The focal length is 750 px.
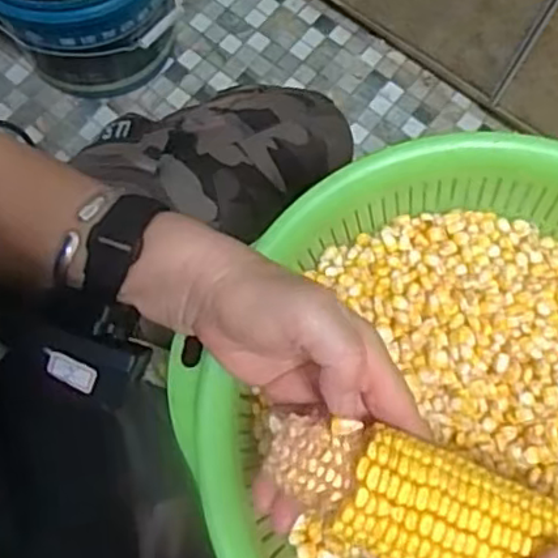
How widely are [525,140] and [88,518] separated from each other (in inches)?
12.60

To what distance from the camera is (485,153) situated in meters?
0.434

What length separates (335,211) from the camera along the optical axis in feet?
1.451

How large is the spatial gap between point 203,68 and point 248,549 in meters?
0.834

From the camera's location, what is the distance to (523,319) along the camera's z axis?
0.452 m

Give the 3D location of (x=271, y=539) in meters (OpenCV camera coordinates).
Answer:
(-0.003, 0.133, 0.422)

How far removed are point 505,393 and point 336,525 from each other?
16.0 cm

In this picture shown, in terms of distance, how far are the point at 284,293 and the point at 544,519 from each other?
14.9cm

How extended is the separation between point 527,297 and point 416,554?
18.0 cm

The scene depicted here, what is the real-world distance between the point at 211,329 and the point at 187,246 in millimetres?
43

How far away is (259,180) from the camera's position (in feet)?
1.933

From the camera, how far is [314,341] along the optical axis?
339mm

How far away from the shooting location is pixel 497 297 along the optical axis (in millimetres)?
455

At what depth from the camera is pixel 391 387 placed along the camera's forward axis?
14.64 inches

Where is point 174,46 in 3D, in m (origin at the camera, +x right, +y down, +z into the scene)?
(-0.158, -0.353, 1.105)

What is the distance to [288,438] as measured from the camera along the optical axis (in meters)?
0.358

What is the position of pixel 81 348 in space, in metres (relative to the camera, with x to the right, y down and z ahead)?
(-0.094, 0.031, 0.376)

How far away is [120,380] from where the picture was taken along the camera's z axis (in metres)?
0.384
